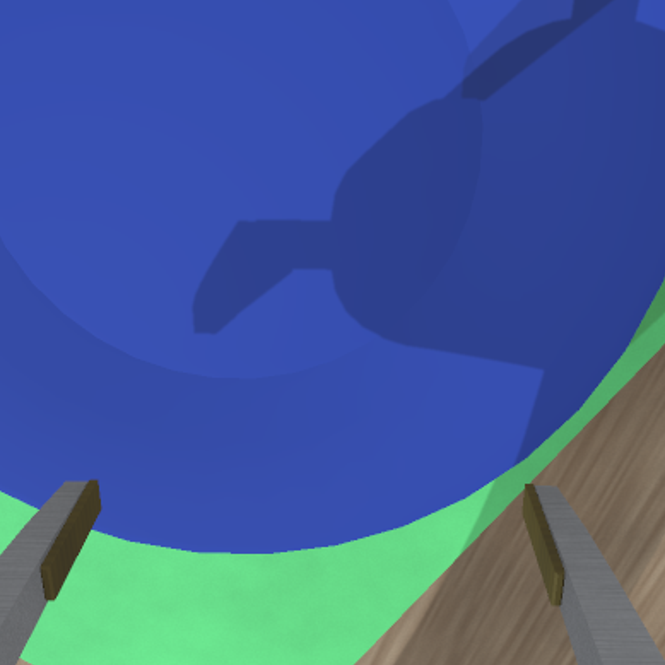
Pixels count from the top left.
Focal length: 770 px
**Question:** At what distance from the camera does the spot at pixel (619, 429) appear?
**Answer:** 10.1 in

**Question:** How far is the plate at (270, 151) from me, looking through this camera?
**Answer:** 8.6 in

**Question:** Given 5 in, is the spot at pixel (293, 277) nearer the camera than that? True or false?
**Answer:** False

